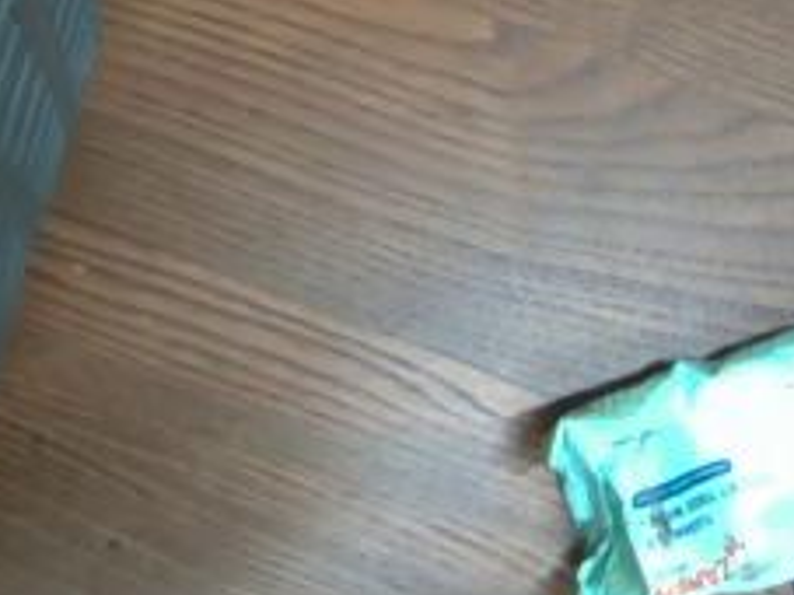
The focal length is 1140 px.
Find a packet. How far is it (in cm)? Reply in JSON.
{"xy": [711, 460], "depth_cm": 36.6}
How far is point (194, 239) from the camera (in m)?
0.404
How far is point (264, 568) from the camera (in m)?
0.385
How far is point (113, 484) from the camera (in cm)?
39.0
